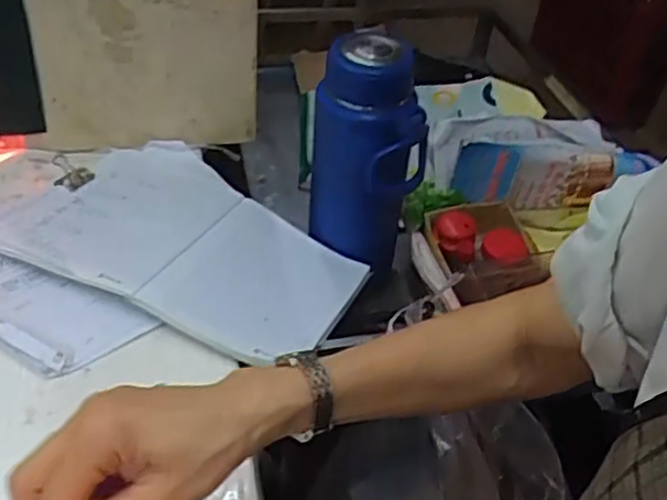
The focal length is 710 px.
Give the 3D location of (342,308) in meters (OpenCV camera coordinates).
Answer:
(0.009, 0.056, 0.668)

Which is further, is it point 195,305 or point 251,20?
point 251,20

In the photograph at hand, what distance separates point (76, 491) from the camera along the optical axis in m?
0.339

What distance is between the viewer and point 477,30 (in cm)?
130.1

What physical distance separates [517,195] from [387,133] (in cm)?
22.8

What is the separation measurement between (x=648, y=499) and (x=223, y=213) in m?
0.520

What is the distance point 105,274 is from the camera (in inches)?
23.97

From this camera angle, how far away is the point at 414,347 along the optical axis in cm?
44.1

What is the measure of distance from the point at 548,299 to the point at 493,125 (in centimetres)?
42.5

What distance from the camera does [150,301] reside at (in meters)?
0.603

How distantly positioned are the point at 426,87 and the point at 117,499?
0.840m

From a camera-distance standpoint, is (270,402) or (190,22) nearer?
(270,402)

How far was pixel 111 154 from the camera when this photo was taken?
76.9 centimetres

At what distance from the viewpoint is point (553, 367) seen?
0.471 metres

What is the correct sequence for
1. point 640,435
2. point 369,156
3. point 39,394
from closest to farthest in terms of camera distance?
1. point 640,435
2. point 39,394
3. point 369,156

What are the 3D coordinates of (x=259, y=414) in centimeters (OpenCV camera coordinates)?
(-4.0, 8.8, 37.6)

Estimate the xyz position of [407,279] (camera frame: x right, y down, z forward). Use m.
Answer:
(0.089, 0.035, 0.849)

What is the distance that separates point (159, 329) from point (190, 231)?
0.126 meters

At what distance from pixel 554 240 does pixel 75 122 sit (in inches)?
22.28

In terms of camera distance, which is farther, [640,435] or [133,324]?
[133,324]

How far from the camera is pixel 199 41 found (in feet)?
2.368

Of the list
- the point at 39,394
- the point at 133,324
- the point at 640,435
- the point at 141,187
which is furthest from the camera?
the point at 141,187

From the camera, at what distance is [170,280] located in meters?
0.626
